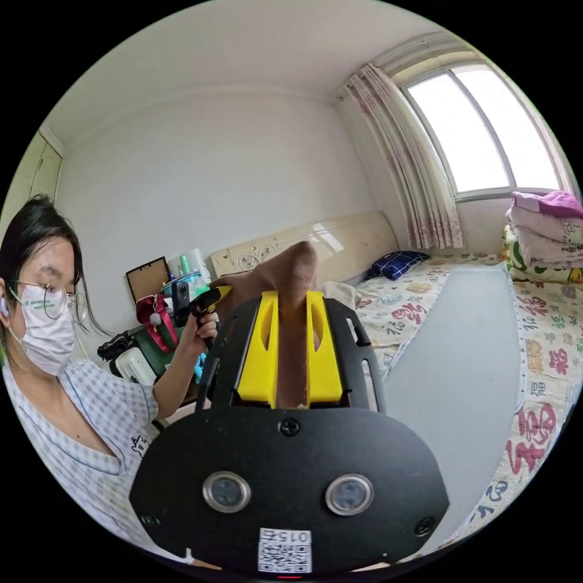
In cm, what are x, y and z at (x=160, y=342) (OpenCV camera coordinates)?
(-80.7, 27.6, 87.8)

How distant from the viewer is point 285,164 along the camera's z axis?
60.57 inches

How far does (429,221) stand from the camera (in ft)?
4.930

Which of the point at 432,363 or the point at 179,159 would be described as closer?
the point at 432,363

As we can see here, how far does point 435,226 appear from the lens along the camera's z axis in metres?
1.420

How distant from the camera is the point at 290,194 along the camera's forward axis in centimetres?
156.7

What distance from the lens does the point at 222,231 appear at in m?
1.345

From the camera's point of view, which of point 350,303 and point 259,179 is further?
point 259,179

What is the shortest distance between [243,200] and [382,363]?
162.0 centimetres

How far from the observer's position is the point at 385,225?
2.043m

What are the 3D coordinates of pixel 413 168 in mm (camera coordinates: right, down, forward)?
(1444, -1500, 1340)

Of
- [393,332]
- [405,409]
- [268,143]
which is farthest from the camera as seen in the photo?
[268,143]

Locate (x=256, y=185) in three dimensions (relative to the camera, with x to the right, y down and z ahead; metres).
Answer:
(-0.312, -1.080, 1.439)

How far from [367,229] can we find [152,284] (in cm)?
234.9

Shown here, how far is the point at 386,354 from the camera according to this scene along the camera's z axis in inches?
27.93

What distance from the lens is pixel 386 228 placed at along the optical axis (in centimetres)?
203.9

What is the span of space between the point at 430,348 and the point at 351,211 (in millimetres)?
1814

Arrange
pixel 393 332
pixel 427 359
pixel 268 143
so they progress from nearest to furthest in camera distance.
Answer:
pixel 427 359, pixel 393 332, pixel 268 143

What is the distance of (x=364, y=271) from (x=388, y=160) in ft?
4.980

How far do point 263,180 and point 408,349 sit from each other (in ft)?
5.867

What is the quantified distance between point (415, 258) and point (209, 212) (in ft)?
7.129

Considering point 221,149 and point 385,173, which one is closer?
point 221,149

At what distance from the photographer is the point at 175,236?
120.9 cm
